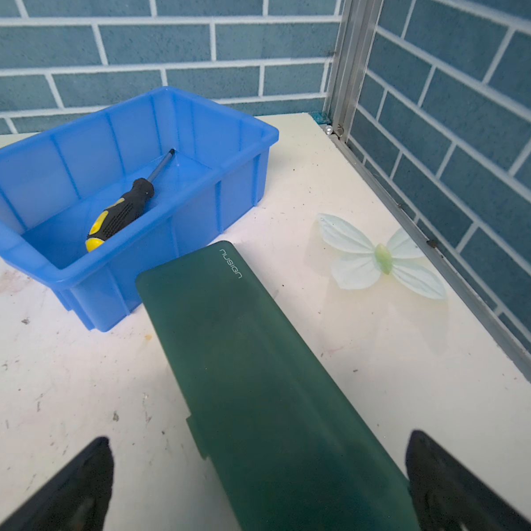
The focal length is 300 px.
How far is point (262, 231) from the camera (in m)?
0.27
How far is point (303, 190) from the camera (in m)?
0.31
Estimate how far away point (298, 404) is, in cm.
15.6
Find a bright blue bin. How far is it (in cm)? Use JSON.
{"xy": [30, 195], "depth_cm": 23.6}
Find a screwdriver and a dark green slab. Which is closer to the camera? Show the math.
Screwdriver: pixel (130, 205), depth ≈ 24.2 cm
Dark green slab: pixel (307, 470), depth ≈ 13.7 cm
Depths: 13.7 < 24.2
Closer: dark green slab
